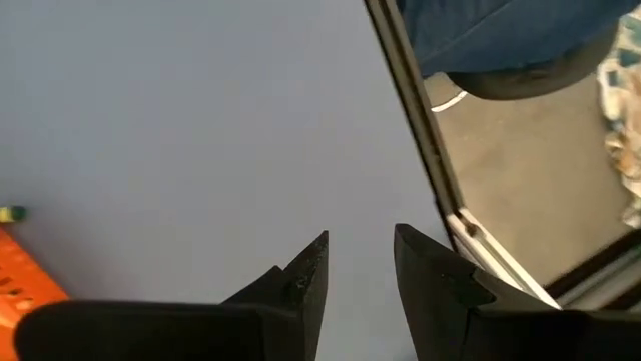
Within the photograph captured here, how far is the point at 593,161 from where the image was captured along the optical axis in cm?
124.4

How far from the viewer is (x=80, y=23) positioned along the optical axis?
0.602ft

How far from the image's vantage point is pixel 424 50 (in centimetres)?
38.3

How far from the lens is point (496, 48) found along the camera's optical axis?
0.402 meters

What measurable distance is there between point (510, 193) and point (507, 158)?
124 millimetres

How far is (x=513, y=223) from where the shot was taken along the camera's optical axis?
3.843 feet

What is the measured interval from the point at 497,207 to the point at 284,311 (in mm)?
1267

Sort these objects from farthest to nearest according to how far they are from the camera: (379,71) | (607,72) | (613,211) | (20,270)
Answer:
(613,211), (607,72), (379,71), (20,270)

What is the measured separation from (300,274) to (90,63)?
7.75 inches

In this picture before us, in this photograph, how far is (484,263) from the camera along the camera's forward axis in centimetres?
23.9

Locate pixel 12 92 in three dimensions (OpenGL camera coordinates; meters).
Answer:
(-0.173, 0.050, -0.178)

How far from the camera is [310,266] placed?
73 mm

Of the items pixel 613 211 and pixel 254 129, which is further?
pixel 613 211

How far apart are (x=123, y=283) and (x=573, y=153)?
1487 mm

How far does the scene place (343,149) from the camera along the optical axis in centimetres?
23.4

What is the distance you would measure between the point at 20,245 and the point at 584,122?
1579 mm

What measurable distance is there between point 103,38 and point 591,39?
55.7 centimetres

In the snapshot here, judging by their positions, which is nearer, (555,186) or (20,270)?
(20,270)

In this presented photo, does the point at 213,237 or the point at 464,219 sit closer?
the point at 213,237

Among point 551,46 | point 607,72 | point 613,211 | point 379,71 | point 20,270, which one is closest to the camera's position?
point 20,270

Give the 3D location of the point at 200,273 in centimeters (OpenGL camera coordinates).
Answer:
(-8.2, -6.0, -21.6)

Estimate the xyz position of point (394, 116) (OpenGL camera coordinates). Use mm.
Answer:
(53, 50, -242)

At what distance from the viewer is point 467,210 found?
0.258m
